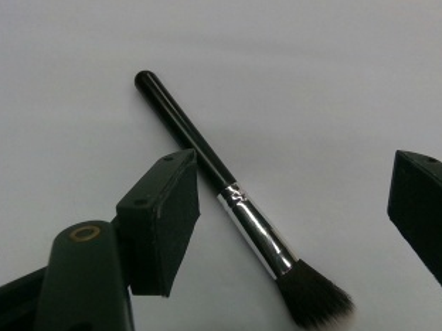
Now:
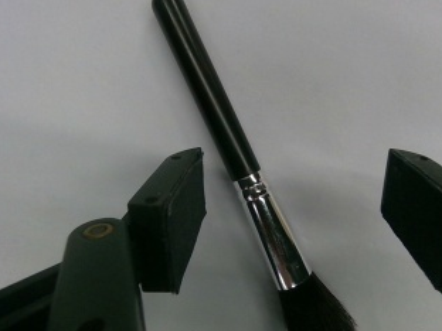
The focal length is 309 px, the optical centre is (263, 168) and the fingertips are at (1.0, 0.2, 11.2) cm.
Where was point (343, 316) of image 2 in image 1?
[335, 291]
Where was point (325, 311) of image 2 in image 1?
[318, 290]
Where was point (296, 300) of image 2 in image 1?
[291, 285]
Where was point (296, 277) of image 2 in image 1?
[285, 265]
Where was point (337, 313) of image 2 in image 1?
[330, 290]
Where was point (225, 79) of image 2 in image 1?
[198, 126]
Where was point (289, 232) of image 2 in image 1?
[272, 228]
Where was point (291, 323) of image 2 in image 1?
[291, 309]
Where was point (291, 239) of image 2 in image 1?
[274, 233]
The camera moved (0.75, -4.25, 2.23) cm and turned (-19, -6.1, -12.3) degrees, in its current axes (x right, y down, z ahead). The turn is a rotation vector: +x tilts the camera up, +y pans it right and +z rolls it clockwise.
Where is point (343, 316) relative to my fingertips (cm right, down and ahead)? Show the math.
Same point in image 1: (335, 291)
Lens distortion: small
With the camera's turn undone = (335, 291) rotated by (19, 6.1, 12.3) degrees = (347, 200)
Shift in y = 200 - 316 = -116 px
Pixels from centre = 200 - 168 = 32 px
Depth = (focal length * move down - pixels from centre * move ahead) / shift = (309 * (-4.25) - 32 * 2.23) / (-116) = (-1313.25 - 71.36) / (-116) = -1384.61 / (-116) = 11.9 cm
Right of the camera = (x - centre x) * depth / focal length = (343 - 263) * 11.9 / 309 = 3.1 cm
Down from the camera = (y - centre y) * depth / focal length = (316 - 168) * 11.9 / 309 = 5.7 cm
From the fingertips = (right, down, depth) - fingertips = (3.1, 5.7, 11.9) - (1.0, 0.2, 11.2) = (2.1, 5.5, 0.7) cm
Is that point where the fingertips would close? no
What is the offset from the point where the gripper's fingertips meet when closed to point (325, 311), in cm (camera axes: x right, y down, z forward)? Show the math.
Same point in image 1: (318, 290)
Lens distortion: small
With the camera's turn undone = (318, 290) rotated by (19, 6.1, 12.3) degrees = (332, 195)
Shift in y = 195 - 311 = -116 px
Pixels from centre = 195 - 168 = 27 px
Depth = (focal length * move down - pixels from centre * move ahead) / shift = (309 * (-4.25) - 27 * 2.23) / (-116) = (-1313.25 - 60.21) / (-116) = -1373.46 / (-116) = 11.8 cm
Right of the camera = (x - centre x) * depth / focal length = (325 - 263) * 11.8 / 309 = 2.4 cm
Down from the camera = (y - centre y) * depth / focal length = (311 - 168) * 11.8 / 309 = 5.5 cm
From the fingertips = (right, down, depth) - fingertips = (2.4, 5.5, 11.8) - (1.0, 0.2, 11.2) = (1.4, 5.3, 0.6) cm
Is that point where the fingertips would close? no
